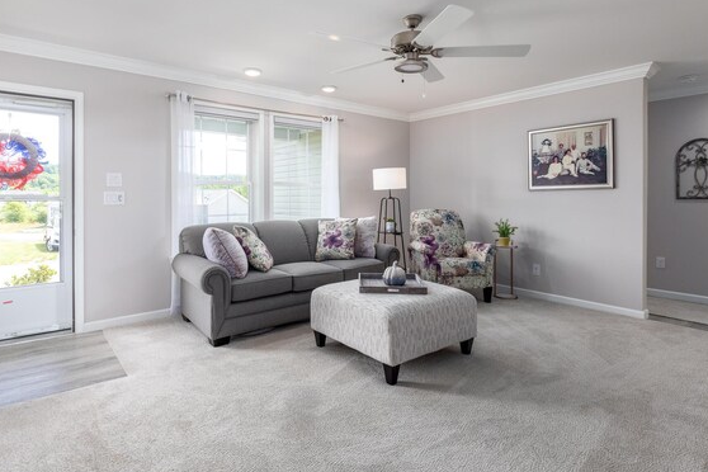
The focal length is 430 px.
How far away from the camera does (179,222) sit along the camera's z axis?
4.06 m

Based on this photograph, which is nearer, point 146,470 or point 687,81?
point 146,470

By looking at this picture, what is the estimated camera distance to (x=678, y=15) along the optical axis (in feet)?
9.90

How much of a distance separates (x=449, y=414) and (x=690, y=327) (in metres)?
2.96

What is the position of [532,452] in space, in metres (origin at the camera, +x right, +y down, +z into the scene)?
(0.80, 0.97, 1.95)

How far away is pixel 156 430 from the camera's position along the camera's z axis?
2071 mm

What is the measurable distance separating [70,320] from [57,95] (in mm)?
1894

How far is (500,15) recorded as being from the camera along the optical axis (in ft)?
9.71

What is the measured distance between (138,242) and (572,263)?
4402 millimetres

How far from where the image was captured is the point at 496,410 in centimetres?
234

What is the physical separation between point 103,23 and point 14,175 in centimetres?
143

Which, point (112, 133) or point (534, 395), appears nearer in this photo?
point (534, 395)

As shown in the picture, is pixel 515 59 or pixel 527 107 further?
pixel 527 107

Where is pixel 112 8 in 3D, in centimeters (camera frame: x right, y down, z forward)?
(-158, -148, 276)

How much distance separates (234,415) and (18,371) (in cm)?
168

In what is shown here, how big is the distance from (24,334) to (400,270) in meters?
3.14

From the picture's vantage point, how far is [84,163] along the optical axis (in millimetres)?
3554

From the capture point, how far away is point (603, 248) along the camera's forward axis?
445cm

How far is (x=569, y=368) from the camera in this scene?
2.92 metres

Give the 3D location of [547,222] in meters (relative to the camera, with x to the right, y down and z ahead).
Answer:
(2.14, -0.14, 4.88)

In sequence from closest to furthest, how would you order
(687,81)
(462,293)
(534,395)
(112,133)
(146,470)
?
(146,470), (534,395), (462,293), (112,133), (687,81)

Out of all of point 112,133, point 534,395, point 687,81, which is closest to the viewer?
point 534,395

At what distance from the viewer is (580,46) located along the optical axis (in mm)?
3568
